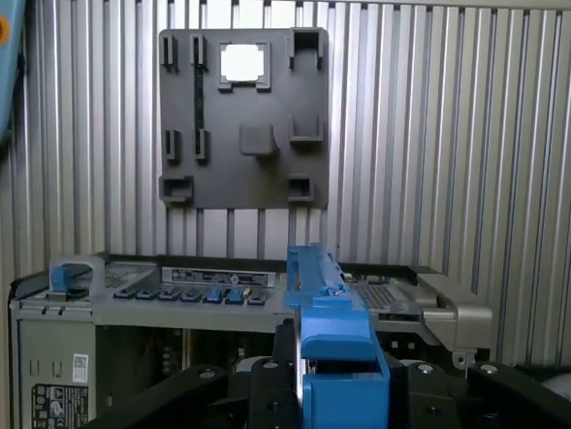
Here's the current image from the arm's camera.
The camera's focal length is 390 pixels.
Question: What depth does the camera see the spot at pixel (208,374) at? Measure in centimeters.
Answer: 10.9 cm

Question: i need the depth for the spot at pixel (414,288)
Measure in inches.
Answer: 15.9 in

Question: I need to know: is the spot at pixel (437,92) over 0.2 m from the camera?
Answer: yes

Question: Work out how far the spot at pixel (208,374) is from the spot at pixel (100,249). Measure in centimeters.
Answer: 43.5 cm

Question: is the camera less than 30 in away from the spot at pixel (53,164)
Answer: yes

